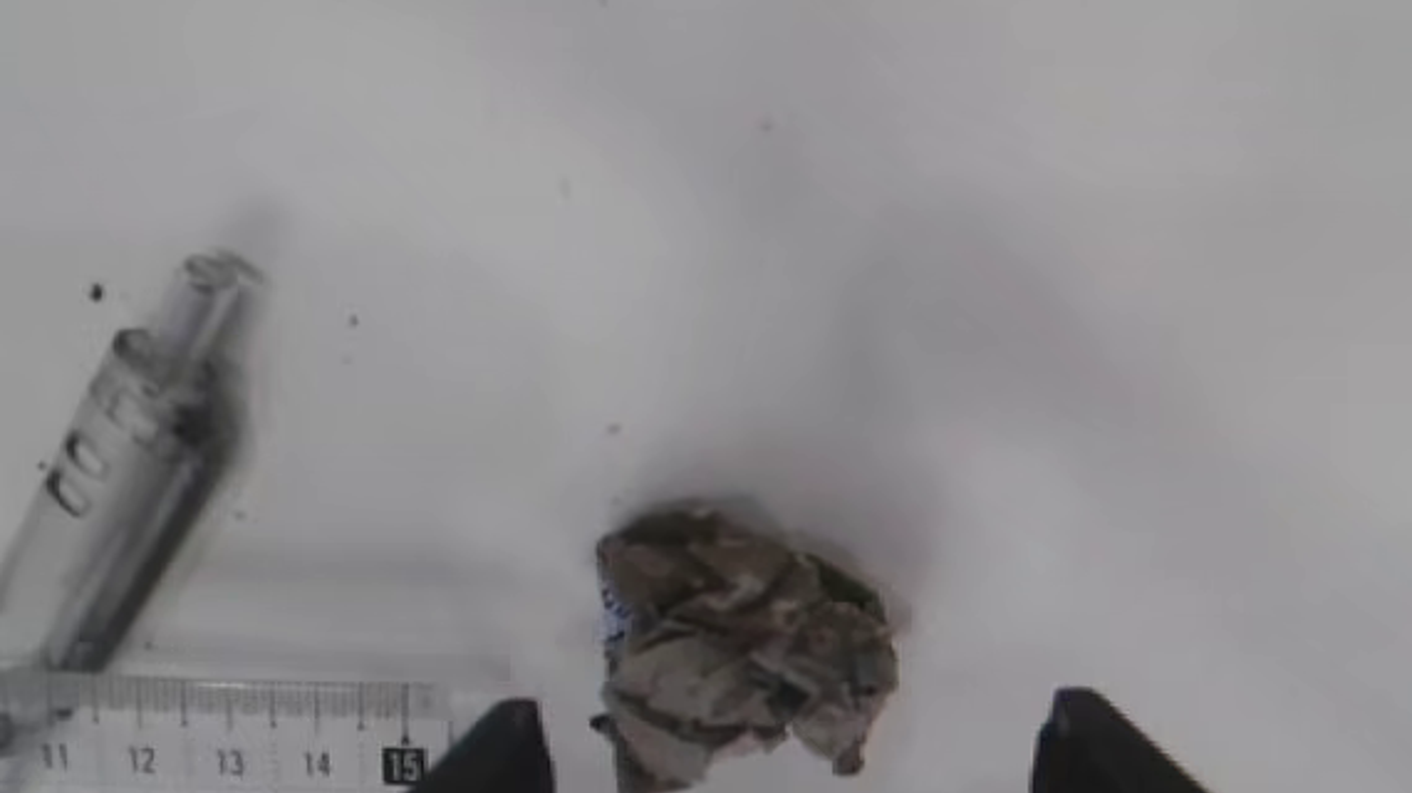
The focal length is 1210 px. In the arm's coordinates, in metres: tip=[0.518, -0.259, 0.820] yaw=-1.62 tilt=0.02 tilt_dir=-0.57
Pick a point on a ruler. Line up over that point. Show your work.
Ruler: at (144, 784)
Where the gripper would land: (781, 648)
Offset right in the picture ~ -0.077 m
Offset up in the picture ~ -0.022 m
Picture right, in the arm's axes = (cos(yaw), sin(yaw)) = (cos(-1.62), sin(-1.62)) = (-0.049, -0.999)
Picture up, in the arm's axes = (-sin(yaw), cos(yaw)) = (0.999, -0.049)
Move = offset right * picture right + offset up * picture up = -0.077 * (-0.049, -0.999) + (-0.022) * (0.999, -0.049) = (-0.018, 0.078) m
Target = tip + move = (0.518, -0.259) + (-0.018, 0.078) = (0.500, -0.181) m
Distance to move = sqrt((-0.018)**2 + 0.078**2) = 0.080 m
Already lined up (within 0.02 m)? 0.080 >= 0.02, so no
